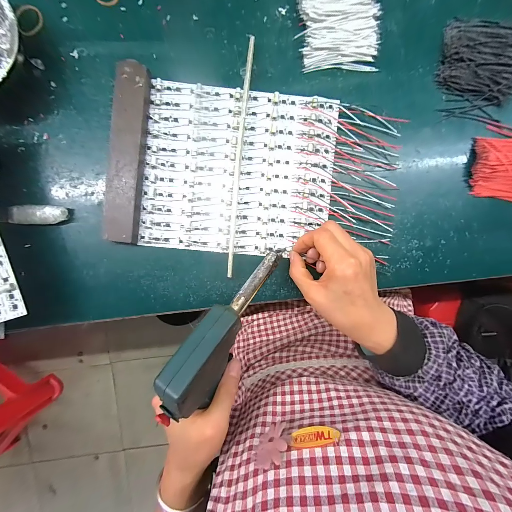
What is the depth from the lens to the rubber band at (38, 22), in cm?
25.8
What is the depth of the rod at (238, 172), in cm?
27.2
